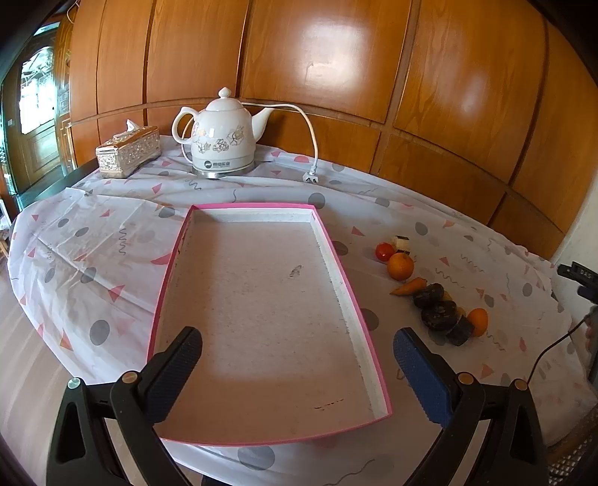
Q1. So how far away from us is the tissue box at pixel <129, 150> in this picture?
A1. The tissue box at pixel <129, 150> sits about 41.6 cm away.

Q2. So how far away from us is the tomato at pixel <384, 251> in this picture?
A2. Around 32.1 cm.

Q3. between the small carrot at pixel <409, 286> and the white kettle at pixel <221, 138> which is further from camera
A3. The white kettle sits farther back.

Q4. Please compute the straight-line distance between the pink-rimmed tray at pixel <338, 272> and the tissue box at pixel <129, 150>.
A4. About 57.6 cm apart.

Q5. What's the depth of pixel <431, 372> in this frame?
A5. I'd say 6.9 cm.

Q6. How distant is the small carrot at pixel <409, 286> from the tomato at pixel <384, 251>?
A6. approx 6.6 cm

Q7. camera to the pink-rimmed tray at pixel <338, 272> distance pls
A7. I'd say 25.8 cm.

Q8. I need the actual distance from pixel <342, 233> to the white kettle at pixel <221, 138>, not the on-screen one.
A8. ~30.7 cm

